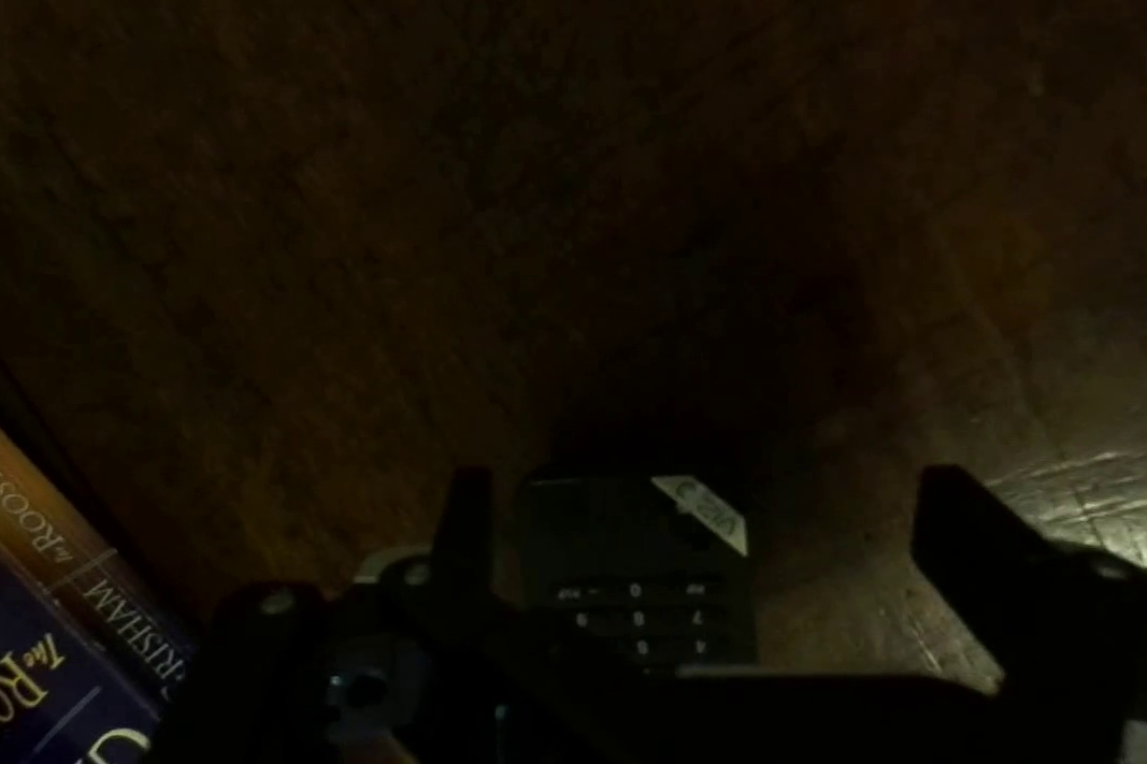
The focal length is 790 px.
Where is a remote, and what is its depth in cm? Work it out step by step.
Position in the image: (635, 537)
Edges: (520, 578), (747, 571)
Size in the image = sqrt((747 - 520)^2 + (578 - 571)^2) = 227 px
Real size ≈ 5.3 cm
Depth = focal length * real size / size in the image = 790 * 5.3 / 227 = 18.4 cm
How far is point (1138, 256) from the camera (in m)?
0.173
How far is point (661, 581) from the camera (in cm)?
18.3
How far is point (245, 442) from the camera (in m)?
0.226
